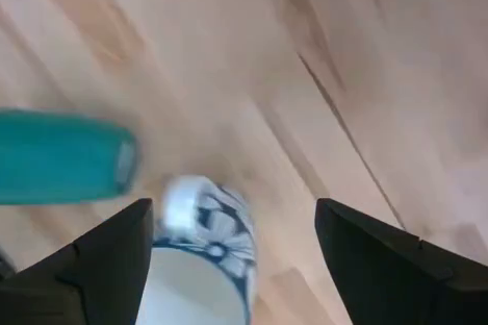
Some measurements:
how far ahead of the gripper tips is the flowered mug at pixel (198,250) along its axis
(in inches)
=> 2.3 inches
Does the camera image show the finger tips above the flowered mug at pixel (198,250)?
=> yes
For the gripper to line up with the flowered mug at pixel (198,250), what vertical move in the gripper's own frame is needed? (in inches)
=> 2.3 inches down
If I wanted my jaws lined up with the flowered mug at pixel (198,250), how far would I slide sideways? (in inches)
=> 0.7 inches to the left
